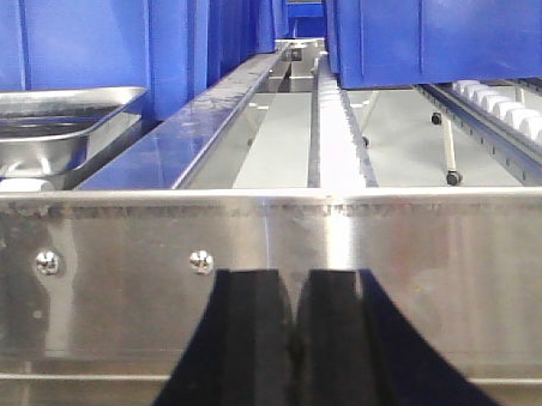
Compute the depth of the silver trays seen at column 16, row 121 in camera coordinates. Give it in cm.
42.1 centimeters

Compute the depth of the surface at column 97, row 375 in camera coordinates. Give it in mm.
234 millimeters

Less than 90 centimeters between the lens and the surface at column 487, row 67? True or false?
true

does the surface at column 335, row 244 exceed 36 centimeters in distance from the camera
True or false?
false

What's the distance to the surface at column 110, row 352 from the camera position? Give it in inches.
9.0 inches

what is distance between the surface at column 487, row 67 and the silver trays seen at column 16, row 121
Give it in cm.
48.9 centimeters

